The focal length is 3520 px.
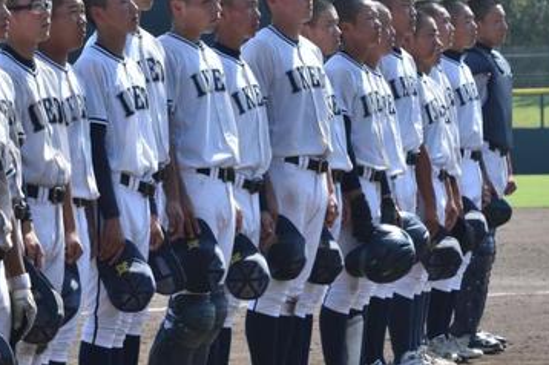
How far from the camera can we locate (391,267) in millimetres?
17932

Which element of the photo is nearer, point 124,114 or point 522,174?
point 124,114

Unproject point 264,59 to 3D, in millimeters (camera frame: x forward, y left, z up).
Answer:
(17323, 49, 608)

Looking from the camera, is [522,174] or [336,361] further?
[522,174]

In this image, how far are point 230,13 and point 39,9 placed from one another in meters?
2.89

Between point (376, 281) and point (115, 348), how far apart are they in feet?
10.6

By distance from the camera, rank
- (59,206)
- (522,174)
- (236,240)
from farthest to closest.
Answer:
(522,174) > (236,240) > (59,206)

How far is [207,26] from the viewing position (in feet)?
53.8

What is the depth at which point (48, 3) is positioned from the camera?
13.9m

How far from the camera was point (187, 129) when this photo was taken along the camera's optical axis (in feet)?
52.5

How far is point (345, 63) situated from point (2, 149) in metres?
7.24

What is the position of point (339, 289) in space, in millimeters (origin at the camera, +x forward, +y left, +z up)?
(18601, -344, -563)

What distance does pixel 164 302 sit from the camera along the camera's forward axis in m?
27.0

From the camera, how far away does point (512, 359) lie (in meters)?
21.3

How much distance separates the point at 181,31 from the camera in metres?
16.3

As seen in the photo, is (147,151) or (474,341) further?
(474,341)

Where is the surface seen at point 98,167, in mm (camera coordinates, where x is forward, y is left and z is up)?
(14709, 735, 61)

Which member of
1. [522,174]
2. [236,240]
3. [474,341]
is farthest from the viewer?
[522,174]

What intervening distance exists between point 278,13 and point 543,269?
14.7 m

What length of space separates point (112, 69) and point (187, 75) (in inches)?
41.2

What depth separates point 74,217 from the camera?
1410 cm

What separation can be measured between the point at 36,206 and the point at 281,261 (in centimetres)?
335

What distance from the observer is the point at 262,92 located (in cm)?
1722
